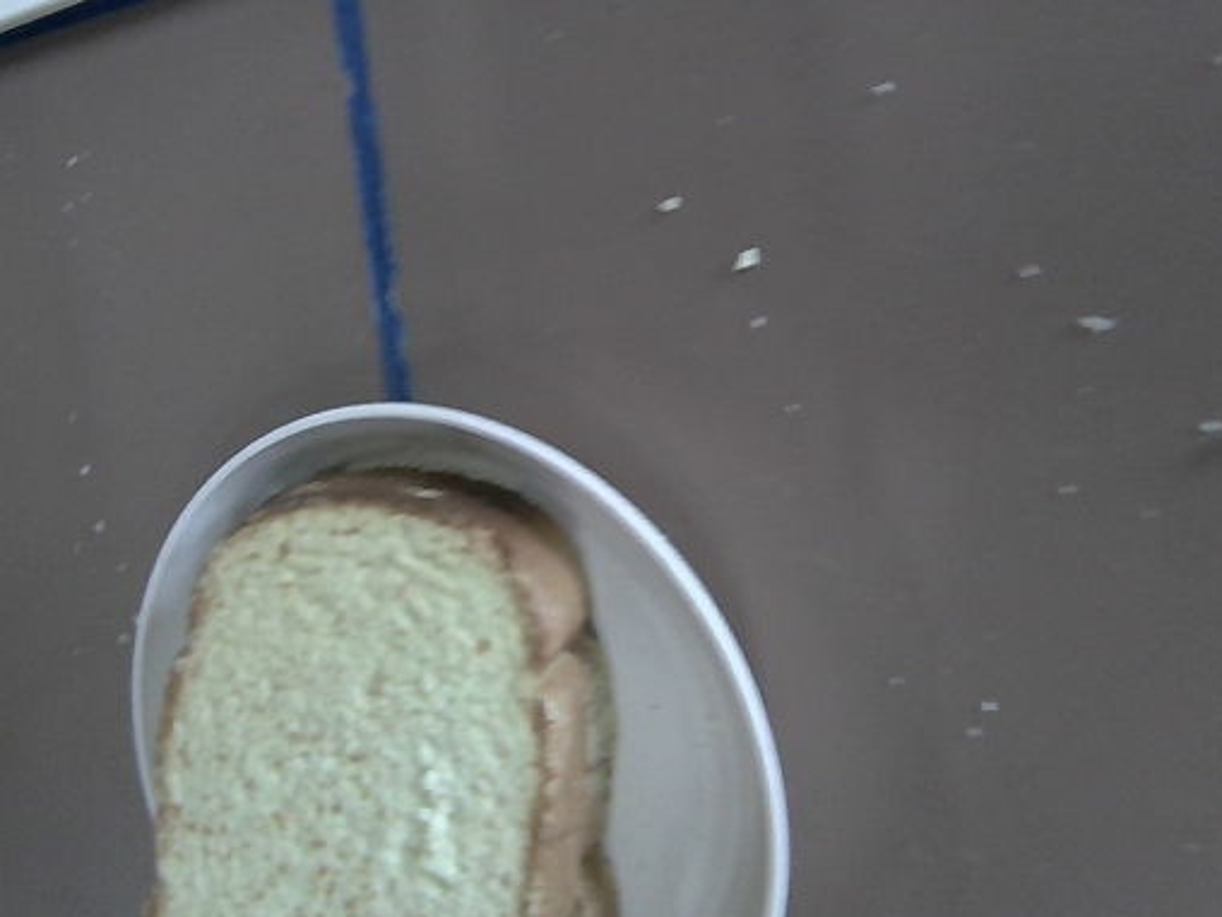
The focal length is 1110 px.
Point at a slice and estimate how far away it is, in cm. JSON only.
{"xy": [388, 737], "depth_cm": 26.6}
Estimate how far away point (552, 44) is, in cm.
28.6
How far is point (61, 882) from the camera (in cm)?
40.4
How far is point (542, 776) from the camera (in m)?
0.26
